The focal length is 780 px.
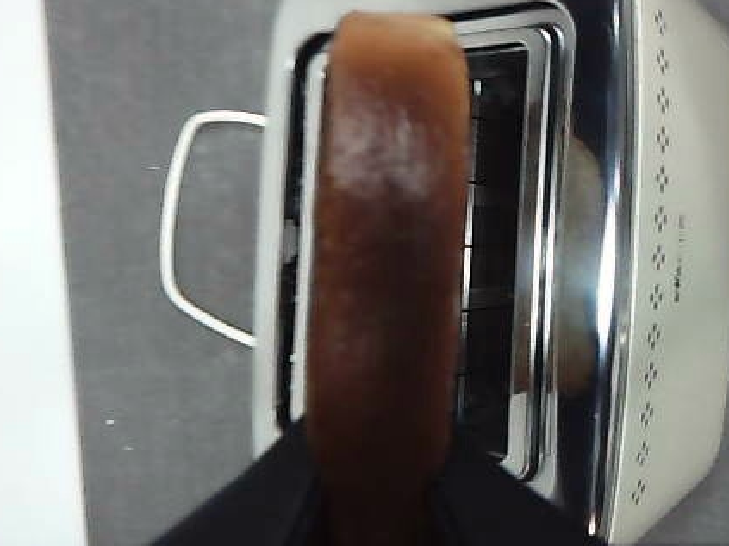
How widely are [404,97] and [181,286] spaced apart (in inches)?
22.47

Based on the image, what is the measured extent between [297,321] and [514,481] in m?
0.231

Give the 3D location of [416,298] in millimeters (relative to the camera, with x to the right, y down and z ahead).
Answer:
(6, 3, 86)

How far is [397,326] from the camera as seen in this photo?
0.087 metres

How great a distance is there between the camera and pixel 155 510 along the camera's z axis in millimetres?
657

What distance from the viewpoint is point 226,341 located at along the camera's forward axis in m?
0.604

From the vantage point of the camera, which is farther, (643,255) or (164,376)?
(164,376)

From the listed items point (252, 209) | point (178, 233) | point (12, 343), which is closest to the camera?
point (252, 209)

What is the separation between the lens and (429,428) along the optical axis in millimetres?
93

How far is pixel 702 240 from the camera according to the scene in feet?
1.016

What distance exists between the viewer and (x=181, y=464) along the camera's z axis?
25.12 inches

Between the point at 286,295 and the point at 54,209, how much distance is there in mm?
472

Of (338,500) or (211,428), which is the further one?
(211,428)

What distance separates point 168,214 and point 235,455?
7.84 inches

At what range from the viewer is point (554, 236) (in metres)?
0.249

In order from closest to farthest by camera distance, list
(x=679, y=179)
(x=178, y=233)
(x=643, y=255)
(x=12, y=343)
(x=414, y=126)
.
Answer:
(x=414, y=126), (x=643, y=255), (x=679, y=179), (x=178, y=233), (x=12, y=343)

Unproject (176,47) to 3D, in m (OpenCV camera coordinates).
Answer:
(-0.151, -0.182, 0.626)

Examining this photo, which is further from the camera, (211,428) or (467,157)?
(211,428)

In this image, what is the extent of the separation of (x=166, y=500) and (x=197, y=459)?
2.10 inches

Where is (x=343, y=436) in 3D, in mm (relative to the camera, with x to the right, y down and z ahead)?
(-2, 19, 92)

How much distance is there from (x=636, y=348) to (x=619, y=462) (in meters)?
0.037

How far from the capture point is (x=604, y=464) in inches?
9.69

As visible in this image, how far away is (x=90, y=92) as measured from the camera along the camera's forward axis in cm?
69.3
